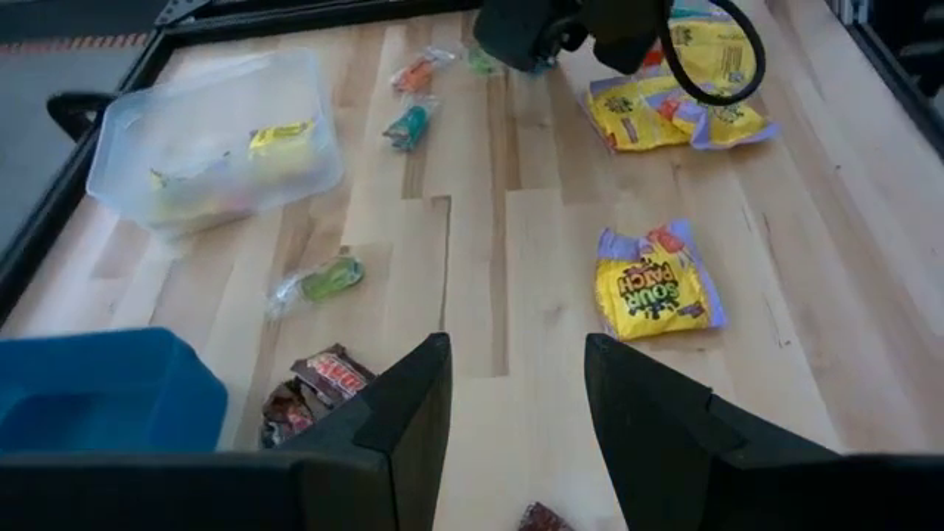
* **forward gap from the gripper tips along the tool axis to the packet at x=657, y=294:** 17.8 cm
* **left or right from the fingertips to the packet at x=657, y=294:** Right
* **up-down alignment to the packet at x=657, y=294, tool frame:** 6.0 cm down
